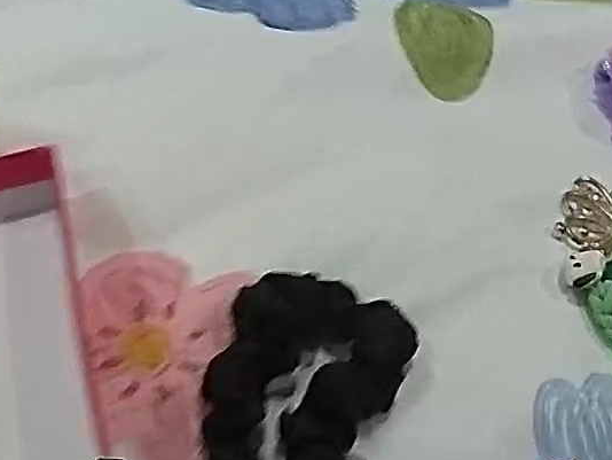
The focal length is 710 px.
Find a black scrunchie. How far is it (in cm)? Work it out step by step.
Location: (290, 317)
Edge pixels: (202, 385), (355, 438)
Span in pixels = sqrt((355 - 202)^2 + (438 - 385)^2) = 162 px
Actual span: about 4.5 cm
Depth = focal length * actual span / span in pixels = 710 * 4.5 / 162 = 19.7 cm
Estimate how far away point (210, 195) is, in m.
0.24
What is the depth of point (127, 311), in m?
0.22
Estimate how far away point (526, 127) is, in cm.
29.3
